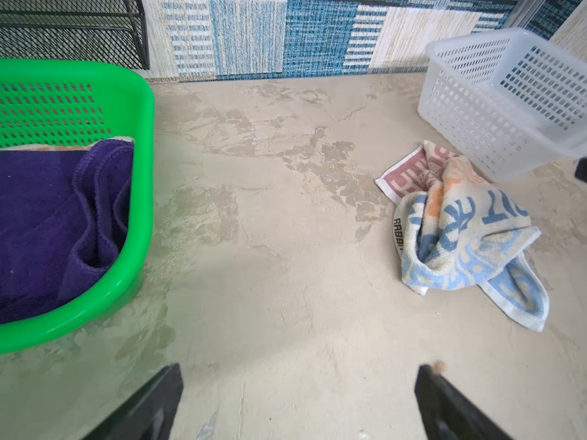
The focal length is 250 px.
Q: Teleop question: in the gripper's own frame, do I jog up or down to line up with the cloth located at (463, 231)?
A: Down.
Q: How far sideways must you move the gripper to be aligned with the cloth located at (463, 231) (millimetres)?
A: Right: 205 millimetres.
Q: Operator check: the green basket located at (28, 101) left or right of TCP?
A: Left.
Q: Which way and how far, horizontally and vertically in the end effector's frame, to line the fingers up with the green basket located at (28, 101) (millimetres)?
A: Left: 284 millimetres; up: 69 millimetres.
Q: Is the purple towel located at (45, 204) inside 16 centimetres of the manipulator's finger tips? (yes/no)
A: No.
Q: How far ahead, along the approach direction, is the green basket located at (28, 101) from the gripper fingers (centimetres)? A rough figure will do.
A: 22 centimetres.
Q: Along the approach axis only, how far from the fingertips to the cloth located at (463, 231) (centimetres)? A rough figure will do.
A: 20 centimetres.
